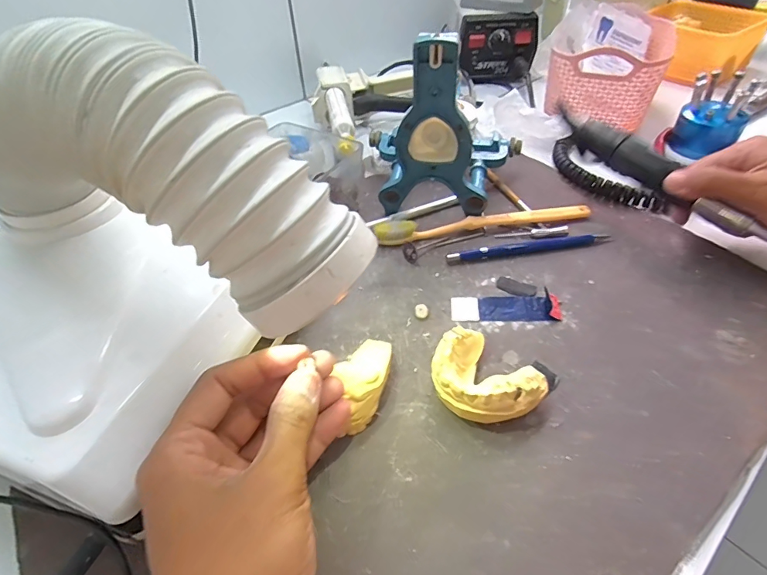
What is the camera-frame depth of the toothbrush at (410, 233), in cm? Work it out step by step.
Edges: (374, 234), (589, 217)
Real size across the view ≈ 18.5 cm
Size in the image = √((589 - 374)² + (234 - 217)²) = 216 px
Focal length ≈ 440 px
Distance = focal length · real size / size in the image = 440 · 18.5 / 216 = 37.7 cm
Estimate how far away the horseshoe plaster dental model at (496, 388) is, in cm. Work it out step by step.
Edges: (439, 341), (539, 404)
Real size across the view ≈ 6.9 cm
Size in the image = √((539 - 439)² + (404 - 341)²) = 118 px
Distance = focal length · real size / size in the image = 440 · 6.9 / 118 = 25.7 cm
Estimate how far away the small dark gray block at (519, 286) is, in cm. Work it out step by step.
Edges: (496, 281), (536, 294)
Real size across the view ≈ 3.2 cm
Size in the image = √((536 - 496)² + (294 - 281)²) = 42 px
Distance = focal length · real size / size in the image = 440 · 3.2 / 42 = 33.5 cm
